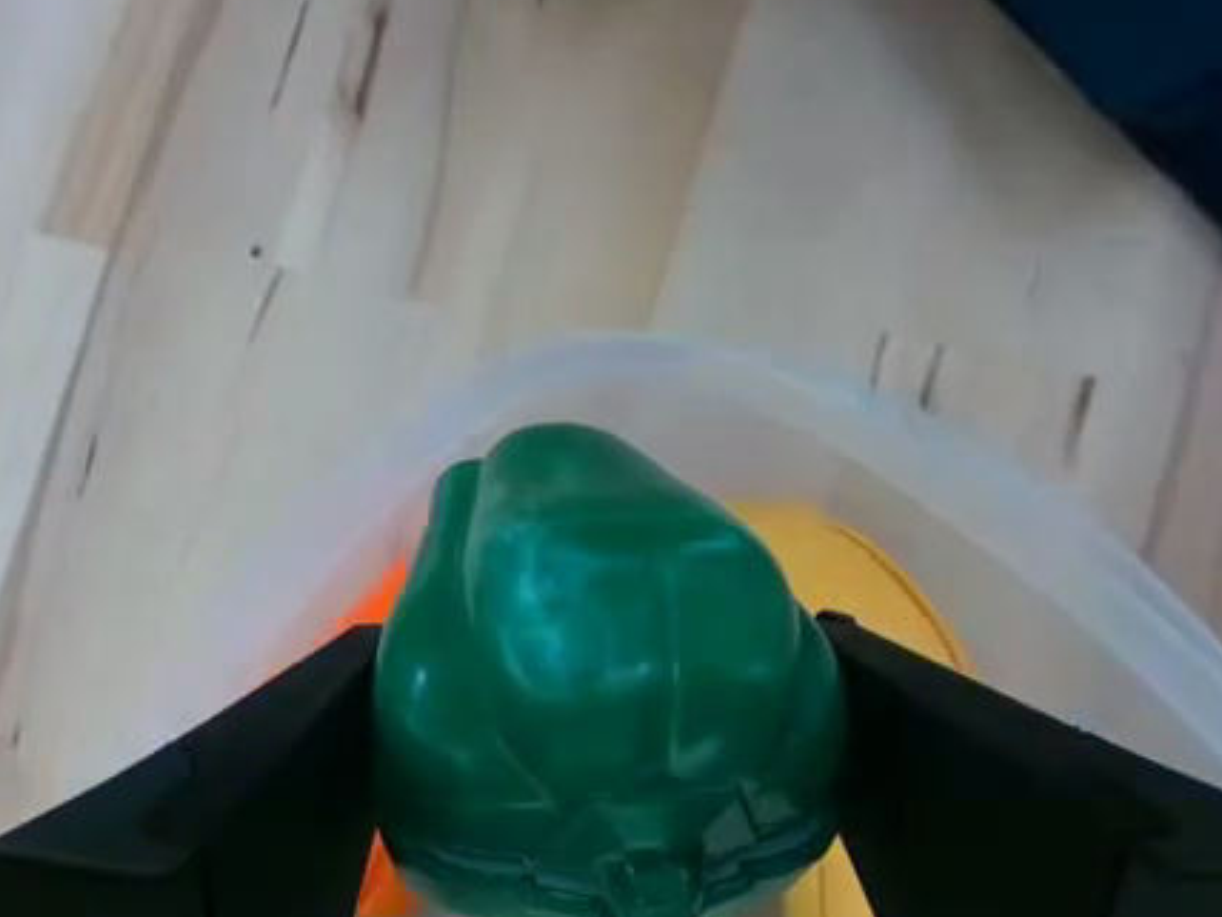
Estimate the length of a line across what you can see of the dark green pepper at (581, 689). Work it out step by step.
Actual size ~ 4.4 cm
Edge pixels: (380, 646), (843, 746)
Apparent size = sqrt((843 - 380)**2 + (746 - 646)**2) = 474 px
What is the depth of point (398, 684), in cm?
8.5
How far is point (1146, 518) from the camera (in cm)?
16.5
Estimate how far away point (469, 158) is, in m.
0.203
